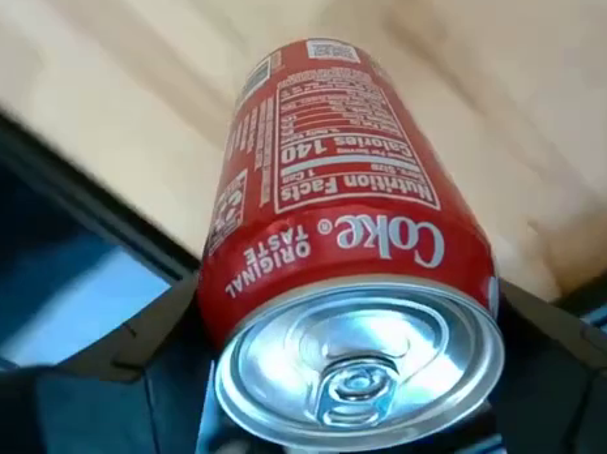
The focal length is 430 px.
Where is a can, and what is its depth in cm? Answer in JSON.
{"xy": [350, 298], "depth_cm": 6.8}
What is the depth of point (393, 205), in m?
0.07
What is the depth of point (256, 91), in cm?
12.5
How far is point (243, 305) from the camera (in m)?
0.07
